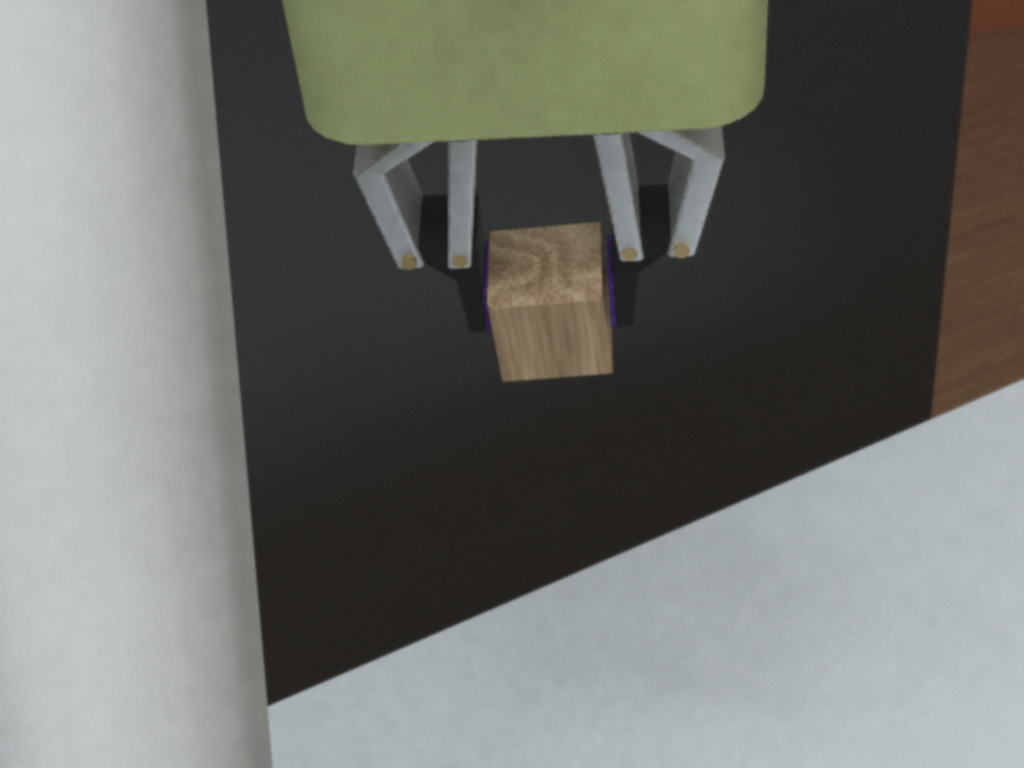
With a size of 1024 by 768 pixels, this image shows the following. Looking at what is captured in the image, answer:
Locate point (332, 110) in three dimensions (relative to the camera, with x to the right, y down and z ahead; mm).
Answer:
(-47, -72, 444)

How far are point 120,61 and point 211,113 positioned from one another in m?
0.020

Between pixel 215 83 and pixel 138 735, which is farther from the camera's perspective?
pixel 215 83

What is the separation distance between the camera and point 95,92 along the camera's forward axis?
0.203m

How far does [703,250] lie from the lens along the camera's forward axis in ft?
3.101

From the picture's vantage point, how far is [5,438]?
219 millimetres

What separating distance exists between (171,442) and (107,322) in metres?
0.020

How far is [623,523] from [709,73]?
588mm

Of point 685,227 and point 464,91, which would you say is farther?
point 685,227

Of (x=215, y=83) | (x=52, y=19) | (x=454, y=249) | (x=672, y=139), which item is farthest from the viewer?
(x=215, y=83)

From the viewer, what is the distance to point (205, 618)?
239 mm

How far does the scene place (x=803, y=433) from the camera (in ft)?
3.473

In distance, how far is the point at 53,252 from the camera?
8.18 inches

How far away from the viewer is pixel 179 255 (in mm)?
218

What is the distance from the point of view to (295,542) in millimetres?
861

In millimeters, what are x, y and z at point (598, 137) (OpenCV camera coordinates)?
(24, -67, 459)

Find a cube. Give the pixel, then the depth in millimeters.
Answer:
(550, 302), 502 millimeters

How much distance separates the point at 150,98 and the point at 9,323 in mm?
33
